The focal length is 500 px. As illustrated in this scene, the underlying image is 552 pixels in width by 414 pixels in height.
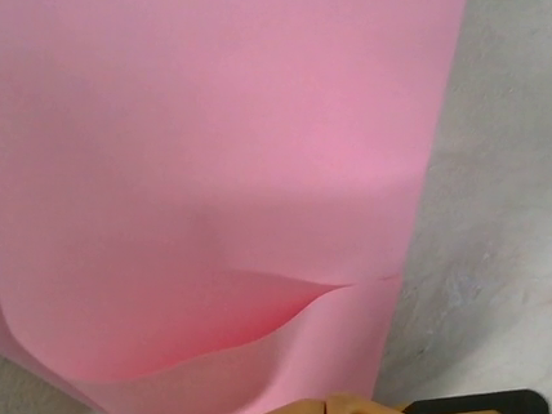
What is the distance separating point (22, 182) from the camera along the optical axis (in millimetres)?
77

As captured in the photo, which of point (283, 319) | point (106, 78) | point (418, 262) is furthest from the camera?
point (418, 262)

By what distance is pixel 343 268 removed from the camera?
0.12 meters

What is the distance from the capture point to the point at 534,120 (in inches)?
6.56

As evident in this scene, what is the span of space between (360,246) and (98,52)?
0.249 feet

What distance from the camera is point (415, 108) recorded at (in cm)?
12.7

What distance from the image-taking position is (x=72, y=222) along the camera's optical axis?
0.08m

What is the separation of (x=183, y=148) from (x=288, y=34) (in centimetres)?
3.1

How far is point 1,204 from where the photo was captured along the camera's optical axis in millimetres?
76

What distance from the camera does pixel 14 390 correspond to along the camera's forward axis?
84 millimetres

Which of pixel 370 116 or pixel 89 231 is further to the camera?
pixel 370 116

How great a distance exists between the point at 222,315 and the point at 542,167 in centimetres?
13.7

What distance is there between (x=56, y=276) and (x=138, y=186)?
0.065ft

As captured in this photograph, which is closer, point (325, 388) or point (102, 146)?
point (102, 146)

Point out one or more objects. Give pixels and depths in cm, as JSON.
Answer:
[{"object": "sheet", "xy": [218, 146], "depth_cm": 9.6}]

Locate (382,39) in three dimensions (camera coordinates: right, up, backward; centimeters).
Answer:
(2.4, 3.8, -11.4)

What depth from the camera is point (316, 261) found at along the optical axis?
119 millimetres

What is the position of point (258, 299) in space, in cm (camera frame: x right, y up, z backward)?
(-0.4, -2.1, -11.1)
